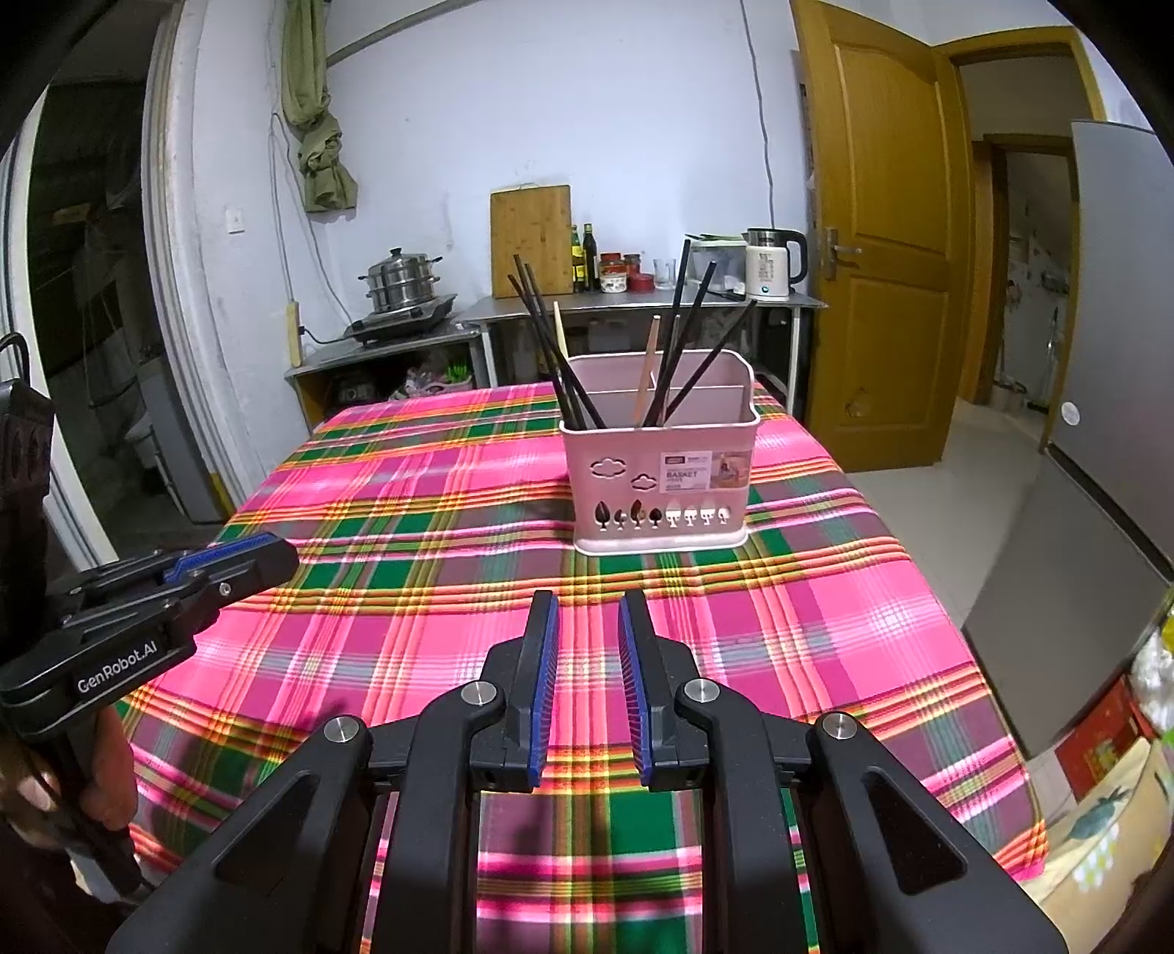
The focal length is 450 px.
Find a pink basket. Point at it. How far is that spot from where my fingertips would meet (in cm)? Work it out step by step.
Where the fingertips would meet: at (587, 618), depth: about 12.9 cm
Pink basket: at (646, 488), depth: about 34.2 cm
Forward = object depth - fingertip depth = 34.2 - 12.9 = 21.3 cm
Right of the fingertips: about 4.6 cm
Down from the fingertips: about -4.0 cm
Straight-line distance = sqrt(forward^2 + right^2 + down^2) = sqrt(21.3^2 + 4.6^2 + (-4.0)^2) = 22.2 cm
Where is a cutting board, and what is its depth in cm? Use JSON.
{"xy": [527, 220], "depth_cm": 148.2}
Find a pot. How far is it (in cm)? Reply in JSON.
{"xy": [401, 282], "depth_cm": 134.4}
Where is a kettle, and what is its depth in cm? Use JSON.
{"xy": [772, 279], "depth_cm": 120.9}
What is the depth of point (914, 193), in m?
1.048
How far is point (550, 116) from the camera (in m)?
1.287
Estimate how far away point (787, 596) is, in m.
0.306
